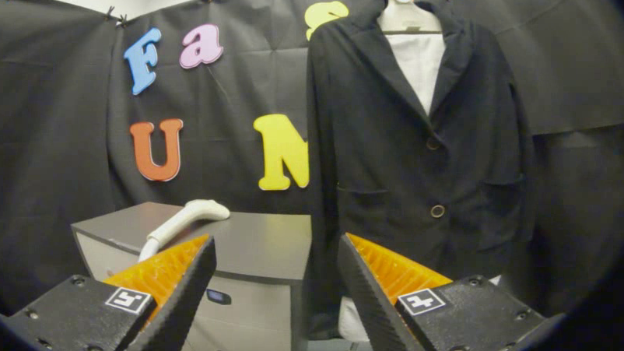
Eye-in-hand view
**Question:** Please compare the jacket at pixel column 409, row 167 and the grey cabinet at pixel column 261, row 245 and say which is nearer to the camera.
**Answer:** The jacket is nearer.

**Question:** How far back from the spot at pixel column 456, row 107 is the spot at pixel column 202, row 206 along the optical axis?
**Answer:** The spot at pixel column 202, row 206 is 173 millimetres farther back.

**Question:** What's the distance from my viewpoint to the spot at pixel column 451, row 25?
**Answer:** The spot at pixel column 451, row 25 sits about 341 millimetres away.

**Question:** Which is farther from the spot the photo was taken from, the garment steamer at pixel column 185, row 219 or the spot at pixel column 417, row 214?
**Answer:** That's the garment steamer at pixel column 185, row 219.

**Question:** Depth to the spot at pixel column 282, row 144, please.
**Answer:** Its depth is about 882 millimetres.

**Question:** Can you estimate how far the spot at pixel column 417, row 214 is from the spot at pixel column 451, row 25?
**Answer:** Roughly 408 millimetres.

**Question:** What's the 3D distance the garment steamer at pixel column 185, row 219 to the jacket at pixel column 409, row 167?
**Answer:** ~437 millimetres

